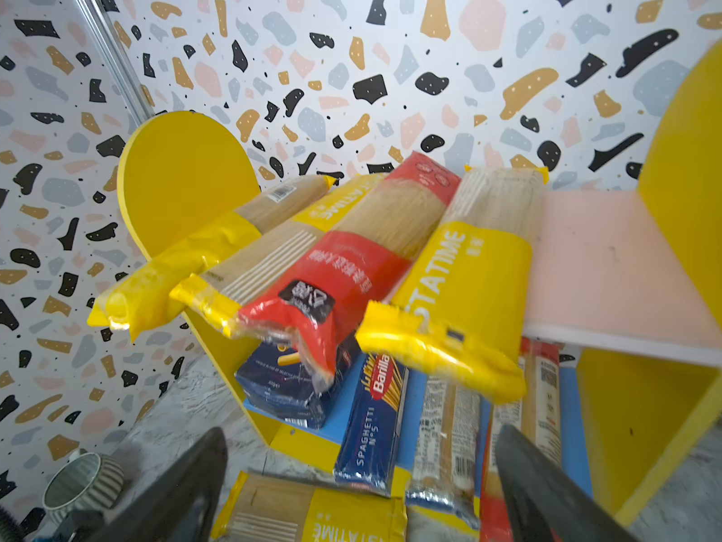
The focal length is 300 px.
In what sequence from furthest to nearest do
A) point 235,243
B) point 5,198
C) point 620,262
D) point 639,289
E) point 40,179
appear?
point 40,179
point 5,198
point 235,243
point 620,262
point 639,289

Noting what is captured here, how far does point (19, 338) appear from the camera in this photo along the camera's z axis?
55.4 centimetres

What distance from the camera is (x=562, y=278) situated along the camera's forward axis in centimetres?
22.5

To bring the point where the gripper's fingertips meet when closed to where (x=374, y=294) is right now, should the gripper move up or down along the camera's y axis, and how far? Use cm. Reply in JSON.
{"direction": "up", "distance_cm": 3.3}

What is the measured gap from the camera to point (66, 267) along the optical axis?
605 mm

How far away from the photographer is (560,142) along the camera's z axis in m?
0.426

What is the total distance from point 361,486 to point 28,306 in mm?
671

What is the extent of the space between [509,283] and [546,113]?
33.8cm

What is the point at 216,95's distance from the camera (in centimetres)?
60.1

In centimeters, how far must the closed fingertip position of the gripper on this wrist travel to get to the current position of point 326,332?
11.3

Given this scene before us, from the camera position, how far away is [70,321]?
61.9cm

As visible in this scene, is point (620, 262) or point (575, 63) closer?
point (620, 262)

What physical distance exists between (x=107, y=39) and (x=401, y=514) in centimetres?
96.2

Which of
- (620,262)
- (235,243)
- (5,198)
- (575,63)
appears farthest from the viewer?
(5,198)

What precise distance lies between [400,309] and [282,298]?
8.2 centimetres

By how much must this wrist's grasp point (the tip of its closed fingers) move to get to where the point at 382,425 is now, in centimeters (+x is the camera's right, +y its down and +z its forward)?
(2.9, 13.9, 30.4)

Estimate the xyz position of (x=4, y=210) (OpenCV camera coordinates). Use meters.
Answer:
(-0.616, -0.098, 0.525)

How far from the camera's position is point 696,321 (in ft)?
0.582

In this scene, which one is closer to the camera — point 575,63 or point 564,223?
point 564,223

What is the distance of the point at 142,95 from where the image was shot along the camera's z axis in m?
0.660

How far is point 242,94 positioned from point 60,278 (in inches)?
19.39

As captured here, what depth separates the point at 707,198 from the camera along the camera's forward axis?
7.56 inches

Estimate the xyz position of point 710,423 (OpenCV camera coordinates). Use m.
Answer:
(0.217, 0.089, 0.188)

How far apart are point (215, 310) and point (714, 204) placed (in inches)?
13.40

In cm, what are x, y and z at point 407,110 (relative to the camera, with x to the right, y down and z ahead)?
(7.5, -24.1, 48.5)

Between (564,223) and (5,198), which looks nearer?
(564,223)

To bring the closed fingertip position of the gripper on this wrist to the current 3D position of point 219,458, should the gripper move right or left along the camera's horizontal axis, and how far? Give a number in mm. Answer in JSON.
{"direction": "left", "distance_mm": 41}
